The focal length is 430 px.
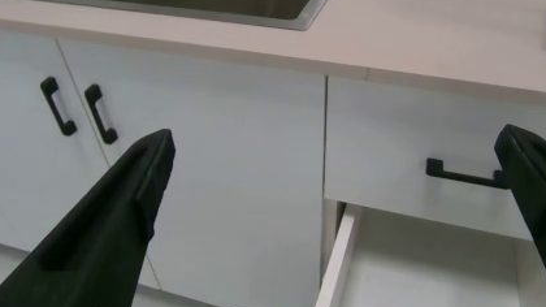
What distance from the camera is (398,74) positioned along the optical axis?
1.509 feet

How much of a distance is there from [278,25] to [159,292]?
2.590 ft

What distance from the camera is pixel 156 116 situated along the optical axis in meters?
0.647

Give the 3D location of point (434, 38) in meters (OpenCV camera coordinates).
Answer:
(0.198, -0.141, 0.519)

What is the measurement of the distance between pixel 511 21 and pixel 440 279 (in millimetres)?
425

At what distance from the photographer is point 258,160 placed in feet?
2.079

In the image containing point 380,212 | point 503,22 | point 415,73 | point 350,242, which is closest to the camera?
point 415,73

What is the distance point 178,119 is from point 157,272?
449mm

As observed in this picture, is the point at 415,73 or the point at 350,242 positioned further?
the point at 350,242

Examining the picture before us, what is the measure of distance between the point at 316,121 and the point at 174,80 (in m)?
0.199

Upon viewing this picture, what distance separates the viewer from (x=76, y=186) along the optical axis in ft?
2.742

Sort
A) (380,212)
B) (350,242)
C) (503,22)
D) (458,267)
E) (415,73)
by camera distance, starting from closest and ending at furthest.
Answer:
(415,73)
(503,22)
(350,242)
(458,267)
(380,212)

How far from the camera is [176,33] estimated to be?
0.553 m

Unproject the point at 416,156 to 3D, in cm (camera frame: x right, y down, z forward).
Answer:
(18.3, 0.5, 53.9)

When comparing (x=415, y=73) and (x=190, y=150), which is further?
(x=190, y=150)

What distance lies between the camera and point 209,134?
63.3 centimetres

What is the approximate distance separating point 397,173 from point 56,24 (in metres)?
0.488

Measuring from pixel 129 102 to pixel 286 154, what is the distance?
0.244 m

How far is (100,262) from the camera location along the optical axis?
0.279ft

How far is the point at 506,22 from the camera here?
1.806 feet

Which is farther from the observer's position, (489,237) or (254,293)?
(254,293)

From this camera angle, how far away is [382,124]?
20.66 inches

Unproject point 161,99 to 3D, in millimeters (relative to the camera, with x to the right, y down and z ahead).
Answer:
(-156, -75, 622)
